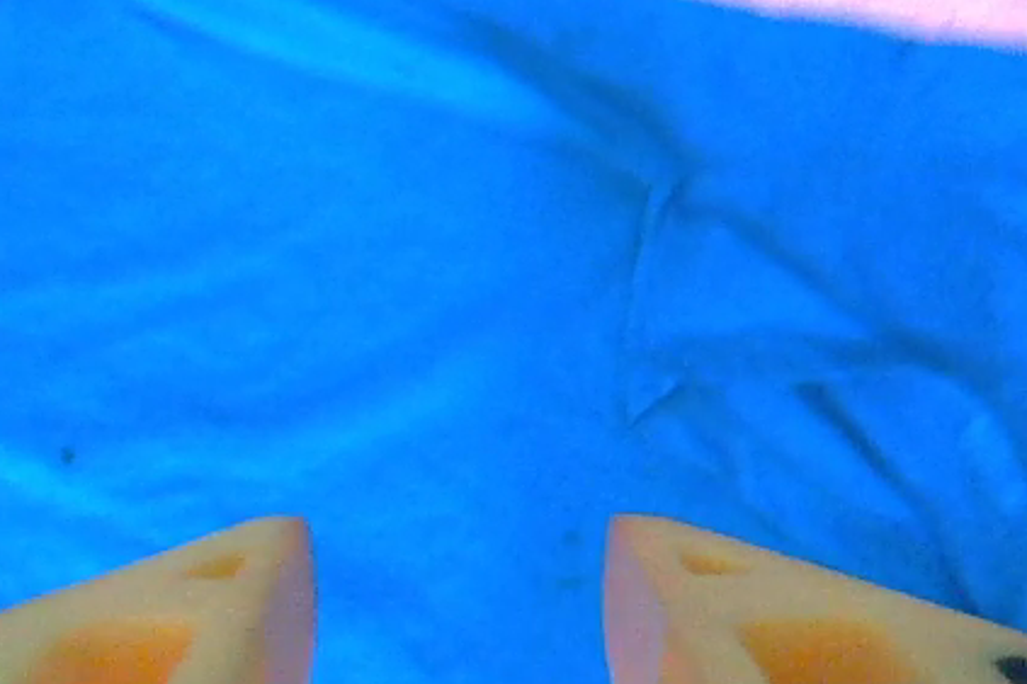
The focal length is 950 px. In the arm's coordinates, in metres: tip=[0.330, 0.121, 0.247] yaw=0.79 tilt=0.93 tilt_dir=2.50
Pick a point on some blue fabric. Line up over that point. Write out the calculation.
Blue fabric: at (193, 224)
Spot straight below the gripper: (596, 642)
Gap right in the image: about -0.154 m
Gap up in the image: about 0.161 m
Image right, in the arm's axes = (cos(yaw), sin(yaw)) = (cos(0.79), sin(0.79)) = (0.704, 0.710)
Image up, in the arm's axes = (-sin(yaw), cos(yaw)) = (-0.710, 0.704)
Move = gap right * image right + gap up * image up = -0.154 * (0.704, 0.710) + 0.161 * (-0.710, 0.704) = (-0.223, 0.004) m
New position = tip + move = (0.330, 0.121) + (-0.223, 0.004) = (0.107, 0.125) m
Distance to move = sqrt((-0.223)^2 + 0.004^2) = 0.223 m
Lined up already (within 0.02 m)? 0.223 >= 0.02, so no
